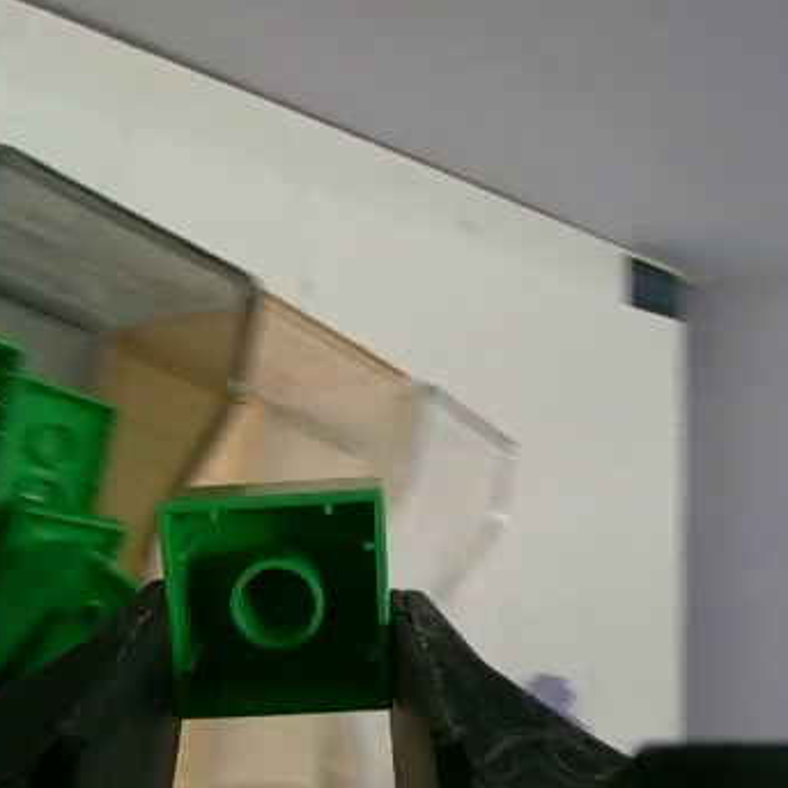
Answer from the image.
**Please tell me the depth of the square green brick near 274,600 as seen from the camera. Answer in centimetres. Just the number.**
13.4

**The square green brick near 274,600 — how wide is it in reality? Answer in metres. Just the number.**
0.032

